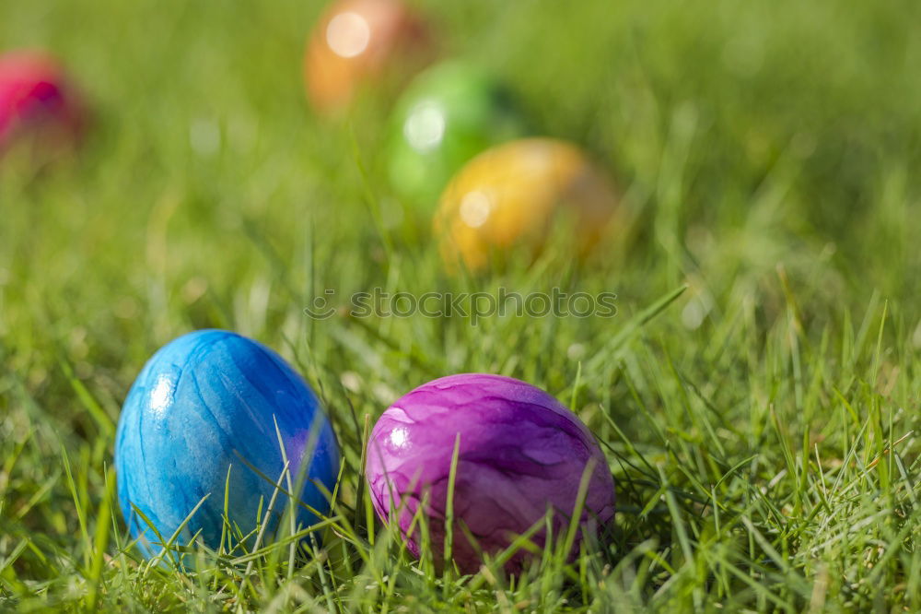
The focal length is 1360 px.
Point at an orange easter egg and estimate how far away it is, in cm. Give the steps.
Location: (523, 203)
Edge pixels: (435, 225), (608, 179)
Apparent span = sqrt((608 - 435)^2 + (225 - 179)^2) = 179 px
Physical span: about 5.2 cm
Distance from the camera = focal length * physical span / apparent span = 1360 * 5.2 / 179 = 39.5 cm
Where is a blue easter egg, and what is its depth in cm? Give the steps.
Location: (216, 439)
Edge pixels: (117, 474), (321, 409)
Apparent span = sqrt((321 - 117)^2 + (474 - 409)^2) = 214 px
Physical span: about 4.6 cm
Distance from the camera = focal length * physical span / apparent span = 1360 * 4.6 / 214 = 29.2 cm
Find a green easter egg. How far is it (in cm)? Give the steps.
Location: (447, 128)
Edge pixels: (393, 189), (493, 76)
Apparent span = sqrt((493 - 393)^2 + (189 - 76)^2) = 151 px
Physical span: about 4.8 cm
Distance from the camera = focal length * physical span / apparent span = 1360 * 4.8 / 151 = 43.2 cm
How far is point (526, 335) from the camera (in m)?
0.337
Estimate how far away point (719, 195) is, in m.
0.432
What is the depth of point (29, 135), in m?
0.472
